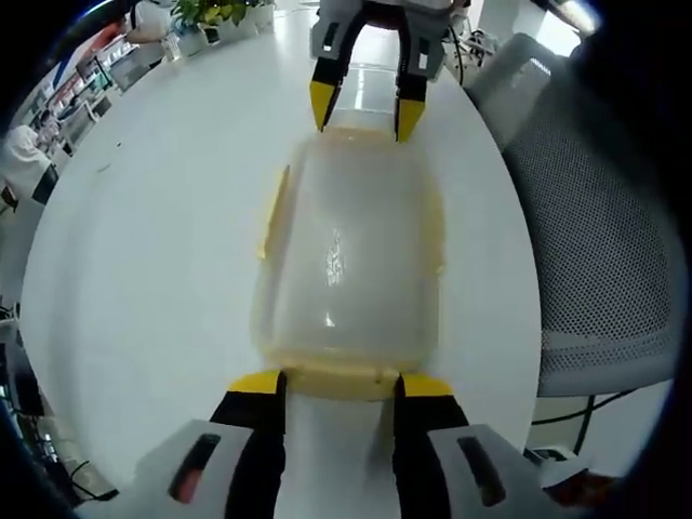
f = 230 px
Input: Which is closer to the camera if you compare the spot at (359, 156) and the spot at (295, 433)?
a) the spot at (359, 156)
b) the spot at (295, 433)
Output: b
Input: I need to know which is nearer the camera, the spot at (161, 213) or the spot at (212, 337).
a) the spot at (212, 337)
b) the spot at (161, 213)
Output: a
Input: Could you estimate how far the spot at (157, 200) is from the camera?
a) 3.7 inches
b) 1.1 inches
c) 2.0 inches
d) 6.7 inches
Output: d
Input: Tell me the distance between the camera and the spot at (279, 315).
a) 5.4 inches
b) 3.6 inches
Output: a
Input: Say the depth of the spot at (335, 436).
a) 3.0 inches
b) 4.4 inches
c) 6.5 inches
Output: b
